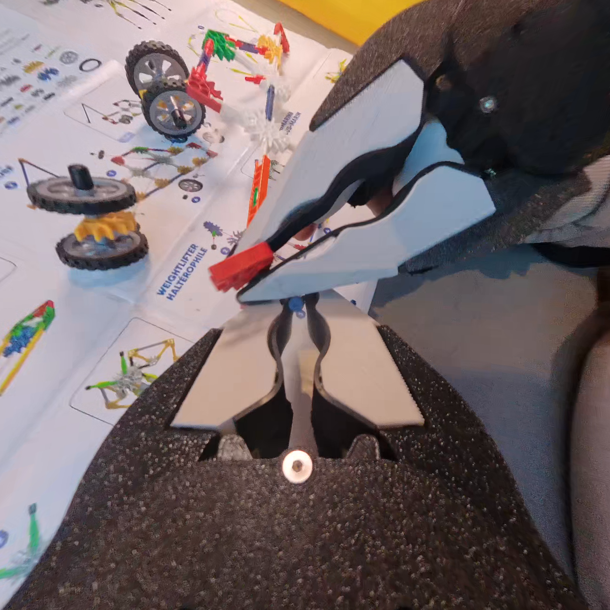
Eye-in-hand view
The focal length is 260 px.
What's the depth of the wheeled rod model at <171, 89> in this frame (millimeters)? 178 millimeters.
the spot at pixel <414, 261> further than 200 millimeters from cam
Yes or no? No.
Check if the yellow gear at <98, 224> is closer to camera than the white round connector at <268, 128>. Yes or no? Yes.
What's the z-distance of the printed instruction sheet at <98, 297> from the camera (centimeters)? 15.8 centimeters.
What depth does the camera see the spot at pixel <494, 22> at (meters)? 0.085 meters.
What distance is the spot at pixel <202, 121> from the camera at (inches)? 8.0 inches.
